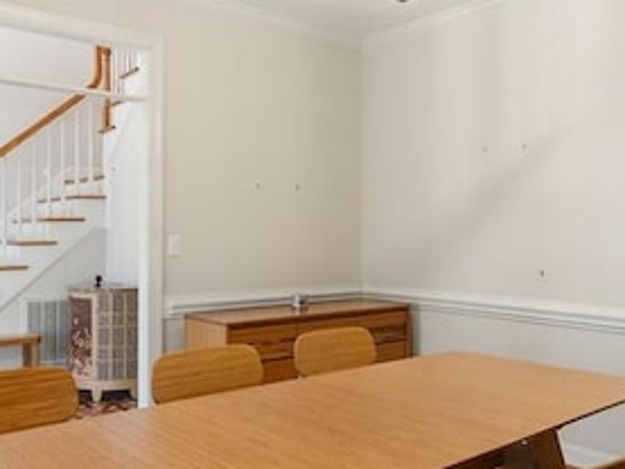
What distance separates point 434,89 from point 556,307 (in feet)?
5.24

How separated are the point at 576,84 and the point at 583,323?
4.22 feet

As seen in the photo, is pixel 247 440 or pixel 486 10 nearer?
pixel 247 440

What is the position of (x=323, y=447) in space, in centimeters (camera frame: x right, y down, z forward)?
(3, 53, 163)

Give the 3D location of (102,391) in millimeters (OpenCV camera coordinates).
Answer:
(-1571, 1173, 4860)

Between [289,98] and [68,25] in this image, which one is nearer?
[68,25]

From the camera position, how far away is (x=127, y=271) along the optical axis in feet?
18.3

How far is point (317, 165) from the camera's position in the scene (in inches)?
177

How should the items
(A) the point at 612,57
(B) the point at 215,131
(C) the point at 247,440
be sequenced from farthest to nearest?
(B) the point at 215,131, (A) the point at 612,57, (C) the point at 247,440

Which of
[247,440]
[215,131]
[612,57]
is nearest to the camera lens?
[247,440]

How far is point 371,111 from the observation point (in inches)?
184

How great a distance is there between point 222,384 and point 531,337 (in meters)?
2.06

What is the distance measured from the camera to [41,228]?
18.5 ft

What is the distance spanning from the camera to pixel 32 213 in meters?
5.76

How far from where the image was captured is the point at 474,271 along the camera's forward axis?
158 inches

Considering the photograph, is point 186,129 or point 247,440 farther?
point 186,129

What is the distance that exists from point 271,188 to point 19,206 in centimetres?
279

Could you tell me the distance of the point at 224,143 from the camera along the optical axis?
158 inches

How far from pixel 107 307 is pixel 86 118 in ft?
7.35

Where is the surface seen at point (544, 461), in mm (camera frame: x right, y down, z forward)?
(712, 693, 1985)

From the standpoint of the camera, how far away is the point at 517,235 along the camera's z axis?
3.78 m

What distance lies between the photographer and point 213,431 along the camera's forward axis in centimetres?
176

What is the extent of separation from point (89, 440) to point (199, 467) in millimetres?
373
